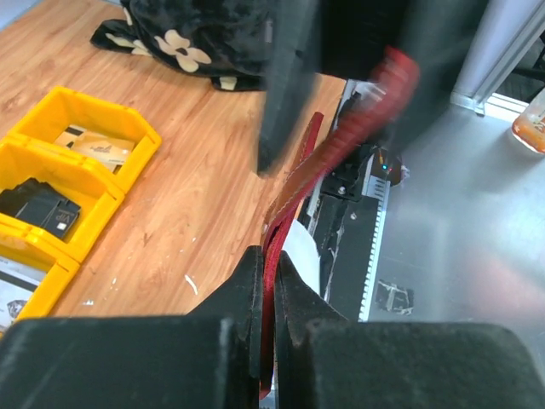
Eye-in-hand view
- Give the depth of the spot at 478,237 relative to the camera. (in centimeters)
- Maybe 63.4 centimeters.
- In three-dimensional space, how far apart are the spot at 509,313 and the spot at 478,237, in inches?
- About 5.3 inches.
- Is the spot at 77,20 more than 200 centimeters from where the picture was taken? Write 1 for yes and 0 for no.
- 0
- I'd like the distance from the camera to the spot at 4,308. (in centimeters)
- Around 45.1 centimeters.
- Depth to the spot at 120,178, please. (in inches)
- Close to 21.5 inches.
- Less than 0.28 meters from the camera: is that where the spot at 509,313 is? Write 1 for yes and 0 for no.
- 0
